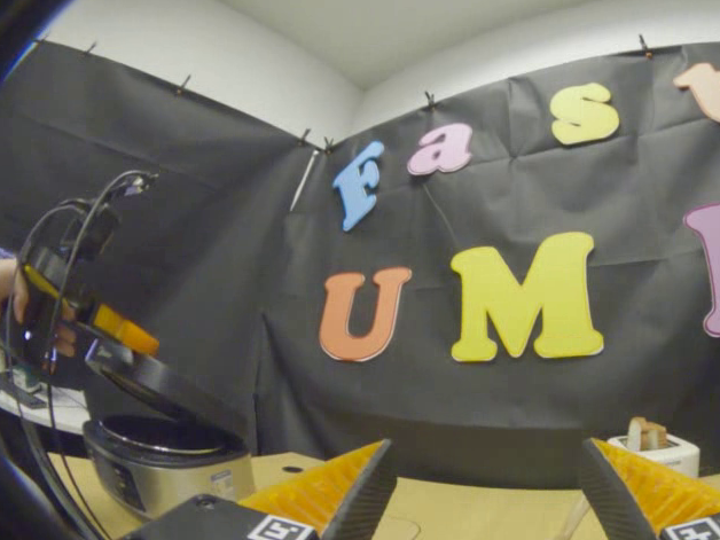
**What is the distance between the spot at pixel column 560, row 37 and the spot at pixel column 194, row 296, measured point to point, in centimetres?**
206.7 cm.

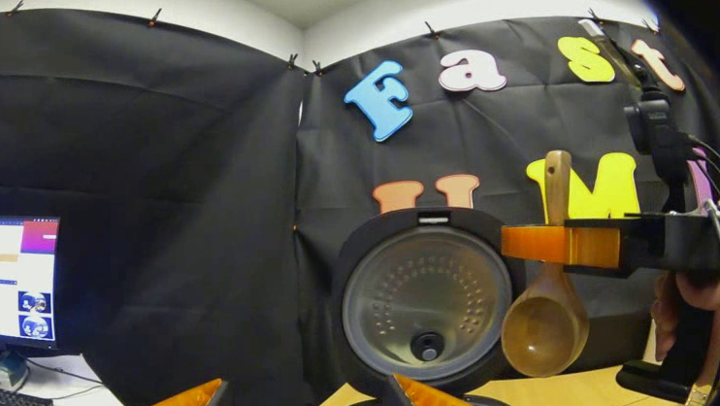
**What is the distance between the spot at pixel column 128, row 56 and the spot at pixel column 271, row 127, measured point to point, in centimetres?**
60.1 cm.

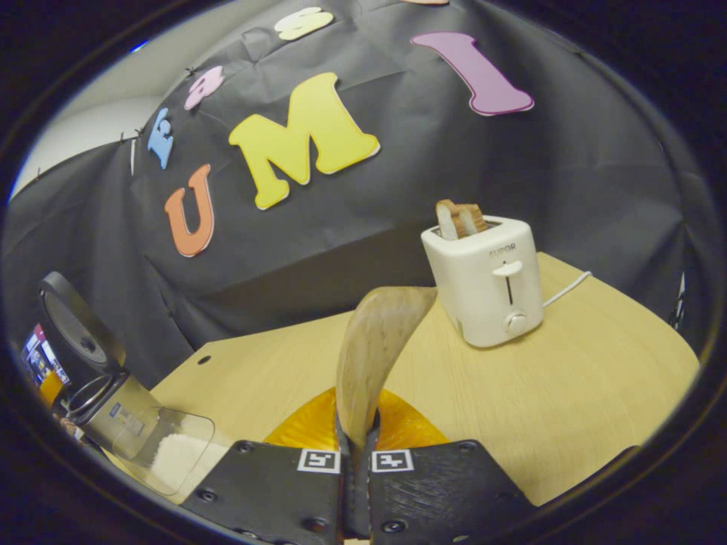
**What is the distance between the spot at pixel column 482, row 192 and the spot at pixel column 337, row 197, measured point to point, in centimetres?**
29.8 cm.

